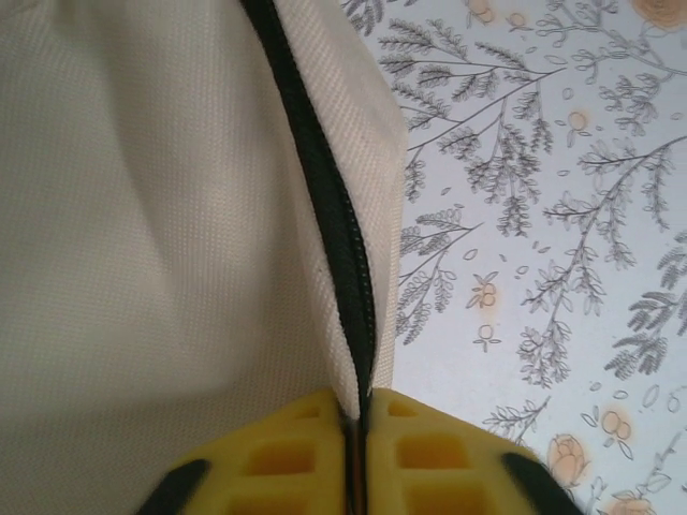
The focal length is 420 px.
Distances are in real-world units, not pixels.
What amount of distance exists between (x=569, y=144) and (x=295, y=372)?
15.6 cm

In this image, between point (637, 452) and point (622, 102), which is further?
point (622, 102)

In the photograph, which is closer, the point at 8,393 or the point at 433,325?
the point at 8,393

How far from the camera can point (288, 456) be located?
72mm

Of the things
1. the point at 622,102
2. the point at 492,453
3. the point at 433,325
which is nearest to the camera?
the point at 492,453

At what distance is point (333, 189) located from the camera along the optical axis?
0.10m

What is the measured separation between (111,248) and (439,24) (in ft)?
0.53

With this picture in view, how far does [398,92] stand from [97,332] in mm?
140

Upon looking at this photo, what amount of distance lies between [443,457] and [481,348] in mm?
95

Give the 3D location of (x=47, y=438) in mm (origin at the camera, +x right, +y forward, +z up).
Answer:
(-85, 117, -51)

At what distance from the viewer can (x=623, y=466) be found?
16.3 cm

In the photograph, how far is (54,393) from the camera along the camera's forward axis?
11.7cm

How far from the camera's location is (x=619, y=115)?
0.642 feet

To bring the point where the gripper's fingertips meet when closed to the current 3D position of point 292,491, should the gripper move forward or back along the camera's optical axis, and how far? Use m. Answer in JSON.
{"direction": "back", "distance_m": 0.036}

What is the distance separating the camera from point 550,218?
0.18 metres

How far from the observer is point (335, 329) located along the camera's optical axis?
0.09 meters

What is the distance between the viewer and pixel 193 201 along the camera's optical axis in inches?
4.87

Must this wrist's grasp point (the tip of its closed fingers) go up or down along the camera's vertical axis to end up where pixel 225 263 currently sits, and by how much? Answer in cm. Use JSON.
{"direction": "up", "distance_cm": 3.3}

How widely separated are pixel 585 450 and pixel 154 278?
16.9 cm

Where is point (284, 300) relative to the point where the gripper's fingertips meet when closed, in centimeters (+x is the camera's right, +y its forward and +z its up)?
(-2.0, 3.1, 2.2)

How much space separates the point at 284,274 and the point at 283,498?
0.07 meters

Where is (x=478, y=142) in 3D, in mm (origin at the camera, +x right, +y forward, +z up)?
(55, 176, 49)

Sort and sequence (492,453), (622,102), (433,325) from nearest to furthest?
(492,453)
(433,325)
(622,102)

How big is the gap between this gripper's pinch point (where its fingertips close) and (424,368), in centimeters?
6.6

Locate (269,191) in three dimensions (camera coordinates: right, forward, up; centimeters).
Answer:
(-2.3, 12.6, 2.0)

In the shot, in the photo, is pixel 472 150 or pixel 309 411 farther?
pixel 472 150

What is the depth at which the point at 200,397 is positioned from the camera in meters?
0.12
